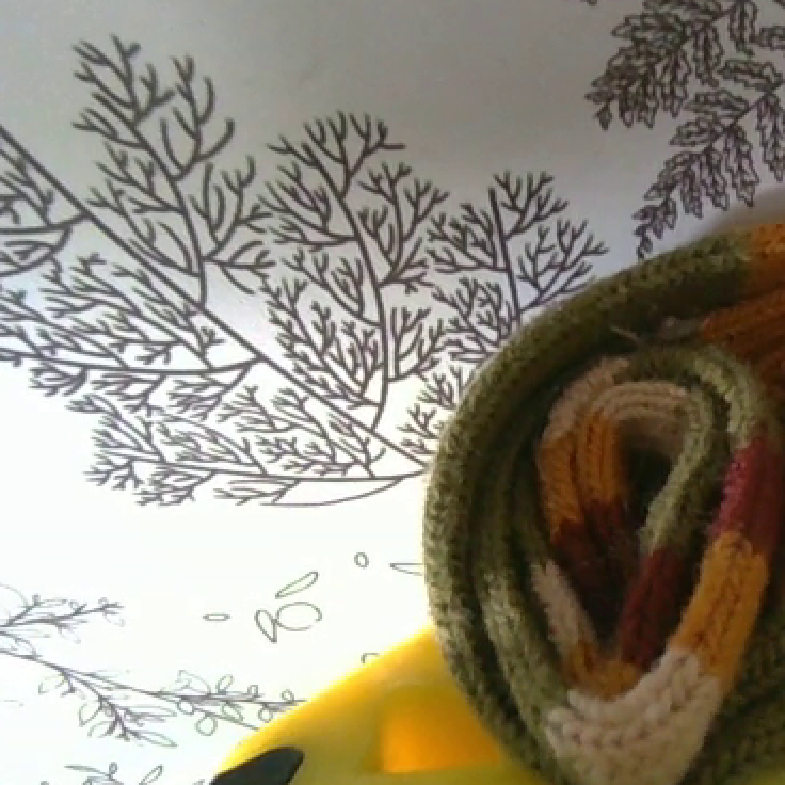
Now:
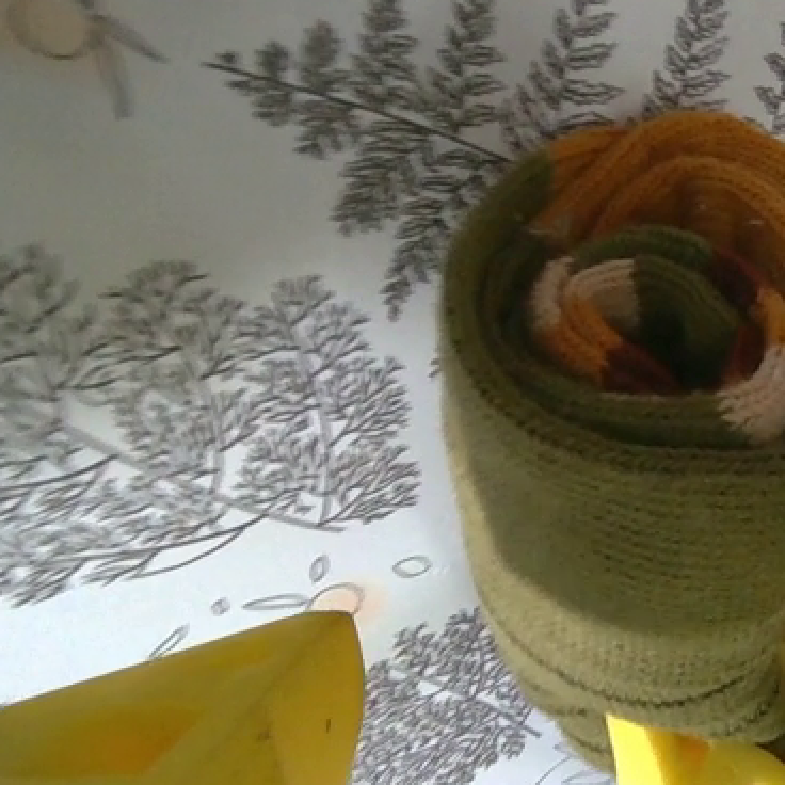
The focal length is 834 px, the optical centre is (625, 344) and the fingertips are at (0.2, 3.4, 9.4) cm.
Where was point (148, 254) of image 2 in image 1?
[333, 101]
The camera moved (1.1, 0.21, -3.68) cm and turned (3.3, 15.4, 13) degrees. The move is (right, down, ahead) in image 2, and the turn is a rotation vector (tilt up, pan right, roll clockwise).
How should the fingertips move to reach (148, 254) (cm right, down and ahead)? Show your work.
Same point in image 1: (333, 101)
Lens distortion: small
Corrected for the turn = (333, 101) rotated by (-3.3, -15.4, -13) degrees = (4, 228)
Disparity in x = 4 − 148 = -144 px
Pixels from centre = 4 − 625 = -621 px
Depth = (focal length × move right − pixels from centre × move ahead) / disparity = (834 × 1.1 − (-621) × (-3.68)) / (-144) = (917.4 − 2285.28) / (-144) = -1367.88 / (-144) = 9.5 cm
Right of the camera = (x − centre x) × depth / focal length = (148 − 625) × 9.5 / 834 = -5.4 cm
Down from the camera = (y − centre y) × depth / focal length = (254 − 344) × 9.5 / 834 = -1.0 cm
Offset = (right, down, depth) − fingertips = (-5.4, -1.0, 9.5) − (0.2, 3.4, 9.4) = (-5.6, -4.4, 0.1) cm
Between the fingers? no
